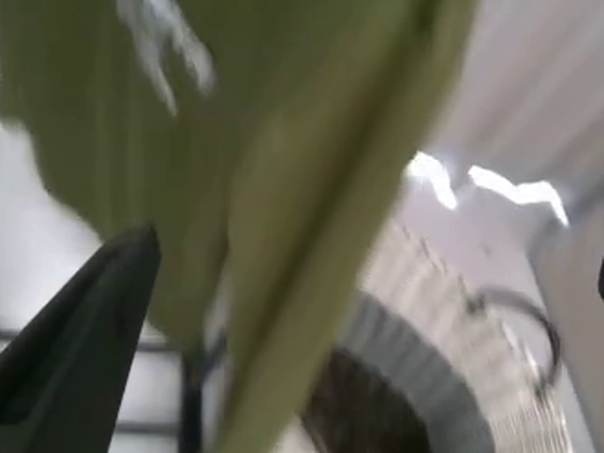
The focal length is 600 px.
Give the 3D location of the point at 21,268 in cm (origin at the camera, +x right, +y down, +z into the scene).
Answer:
(-49.0, 7.5, 105.1)

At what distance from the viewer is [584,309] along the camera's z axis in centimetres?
142.7

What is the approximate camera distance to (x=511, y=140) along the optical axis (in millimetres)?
1464

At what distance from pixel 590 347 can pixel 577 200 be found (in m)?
0.398

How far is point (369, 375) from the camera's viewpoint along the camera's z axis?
1.047 meters

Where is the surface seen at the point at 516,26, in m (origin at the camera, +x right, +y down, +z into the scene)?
(0.437, -0.407, 1.188)

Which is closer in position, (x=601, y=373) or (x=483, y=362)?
(x=483, y=362)

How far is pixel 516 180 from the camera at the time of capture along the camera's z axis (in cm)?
159.5

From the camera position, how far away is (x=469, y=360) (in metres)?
0.845

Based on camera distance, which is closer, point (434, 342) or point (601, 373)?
point (434, 342)

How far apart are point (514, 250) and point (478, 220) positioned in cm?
13.3

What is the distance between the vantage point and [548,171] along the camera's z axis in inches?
61.62

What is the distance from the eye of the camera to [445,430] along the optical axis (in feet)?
3.084

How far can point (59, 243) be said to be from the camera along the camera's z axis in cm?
110.5

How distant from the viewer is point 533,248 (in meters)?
1.632

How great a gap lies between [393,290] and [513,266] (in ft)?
2.632

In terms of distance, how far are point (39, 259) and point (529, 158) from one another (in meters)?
1.182

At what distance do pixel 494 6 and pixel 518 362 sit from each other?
0.726 metres

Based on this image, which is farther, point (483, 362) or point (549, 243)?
point (549, 243)

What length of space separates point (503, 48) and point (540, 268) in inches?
25.74

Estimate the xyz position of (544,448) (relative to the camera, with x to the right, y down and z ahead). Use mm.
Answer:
(310, 285, 720)
